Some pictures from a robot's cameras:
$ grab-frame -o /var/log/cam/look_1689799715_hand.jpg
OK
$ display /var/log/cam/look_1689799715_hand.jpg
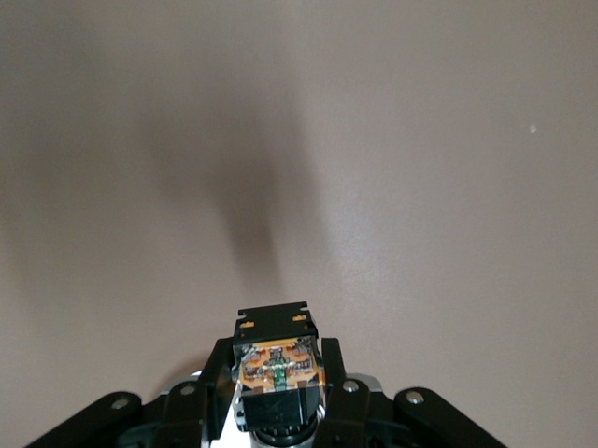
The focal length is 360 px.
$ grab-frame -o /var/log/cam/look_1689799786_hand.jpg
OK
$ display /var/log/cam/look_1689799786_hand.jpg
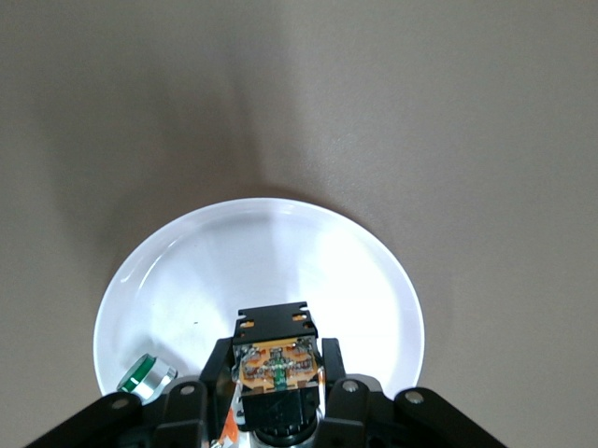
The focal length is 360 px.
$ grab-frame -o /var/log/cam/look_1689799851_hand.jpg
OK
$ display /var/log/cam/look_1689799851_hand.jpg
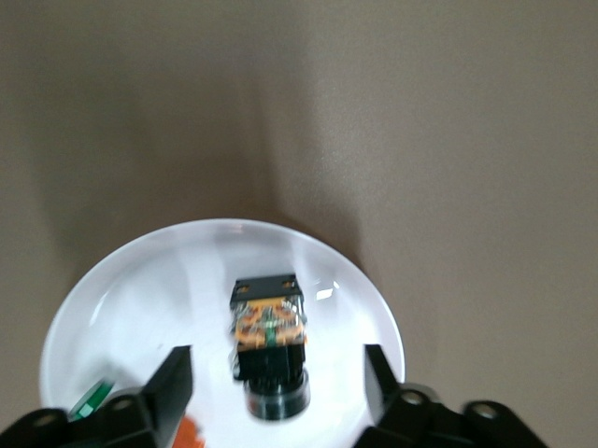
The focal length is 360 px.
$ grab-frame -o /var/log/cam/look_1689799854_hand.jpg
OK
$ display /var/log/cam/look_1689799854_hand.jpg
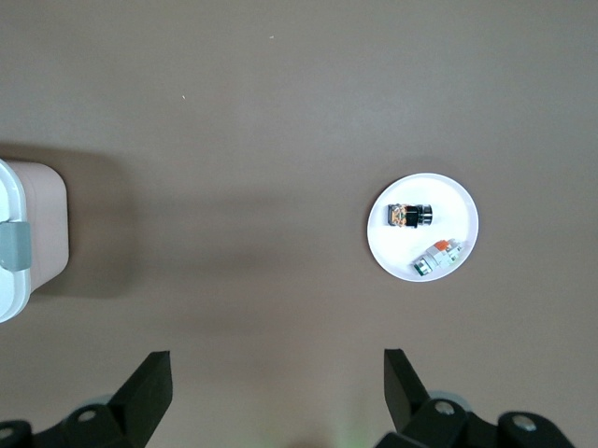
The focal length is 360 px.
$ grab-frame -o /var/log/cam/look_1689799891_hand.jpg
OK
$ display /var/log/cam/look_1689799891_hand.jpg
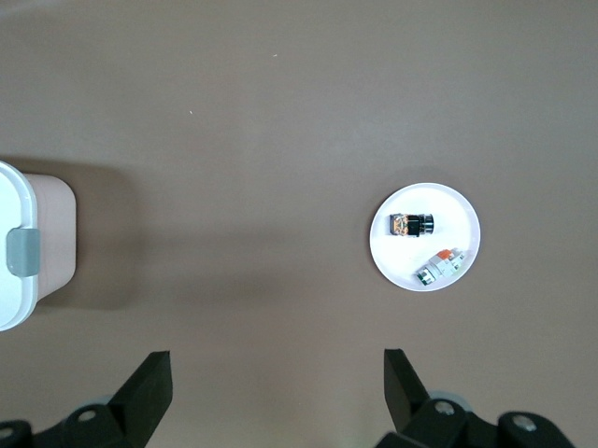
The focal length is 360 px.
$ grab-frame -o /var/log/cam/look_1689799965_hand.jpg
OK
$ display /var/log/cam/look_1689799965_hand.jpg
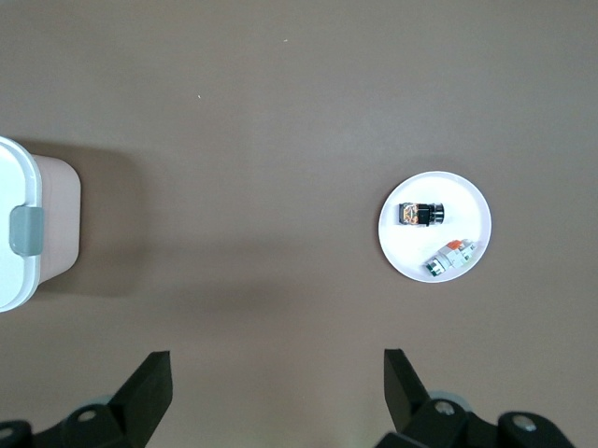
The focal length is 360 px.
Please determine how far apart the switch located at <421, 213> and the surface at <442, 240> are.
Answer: It comes to 7.0 cm.
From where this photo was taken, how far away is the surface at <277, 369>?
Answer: 64.6 cm, roughly.
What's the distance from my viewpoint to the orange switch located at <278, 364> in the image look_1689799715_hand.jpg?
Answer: Close to 14.7 cm.
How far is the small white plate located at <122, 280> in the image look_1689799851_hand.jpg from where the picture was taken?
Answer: 17.9 cm from the camera.
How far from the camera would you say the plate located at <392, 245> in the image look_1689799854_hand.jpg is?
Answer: 61.8 cm from the camera.
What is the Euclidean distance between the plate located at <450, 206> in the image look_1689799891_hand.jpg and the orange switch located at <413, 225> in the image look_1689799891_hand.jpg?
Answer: roughly 7.9 cm
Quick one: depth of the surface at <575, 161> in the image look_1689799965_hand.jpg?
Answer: The surface at <575, 161> in the image look_1689799965_hand.jpg sits about 59.0 cm away.
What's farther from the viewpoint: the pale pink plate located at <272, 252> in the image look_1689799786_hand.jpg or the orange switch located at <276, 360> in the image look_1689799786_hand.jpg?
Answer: the pale pink plate
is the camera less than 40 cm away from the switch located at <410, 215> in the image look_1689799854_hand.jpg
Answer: No.
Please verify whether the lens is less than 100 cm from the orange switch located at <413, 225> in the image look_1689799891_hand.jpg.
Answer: Yes.
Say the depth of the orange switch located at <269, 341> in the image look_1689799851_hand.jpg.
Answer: About 16.7 cm.
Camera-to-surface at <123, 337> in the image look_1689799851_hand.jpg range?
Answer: Its depth is about 18.8 cm.
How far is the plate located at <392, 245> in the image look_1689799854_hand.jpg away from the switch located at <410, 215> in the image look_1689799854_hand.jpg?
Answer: Roughly 6.5 cm.
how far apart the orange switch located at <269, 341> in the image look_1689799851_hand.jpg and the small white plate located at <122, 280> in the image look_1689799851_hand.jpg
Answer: Best guess: 7.9 cm.
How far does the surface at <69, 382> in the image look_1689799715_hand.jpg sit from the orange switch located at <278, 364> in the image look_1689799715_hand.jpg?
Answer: Approximately 29.0 cm.
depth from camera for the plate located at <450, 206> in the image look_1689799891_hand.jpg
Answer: It's 60.8 cm away.
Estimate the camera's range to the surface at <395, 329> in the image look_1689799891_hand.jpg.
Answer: 64.3 cm, roughly.
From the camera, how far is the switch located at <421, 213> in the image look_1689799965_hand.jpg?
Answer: About 57.7 cm from the camera.
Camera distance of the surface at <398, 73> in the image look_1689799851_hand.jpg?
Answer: About 17.2 cm from the camera.
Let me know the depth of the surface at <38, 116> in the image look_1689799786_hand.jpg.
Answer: About 18.1 cm.
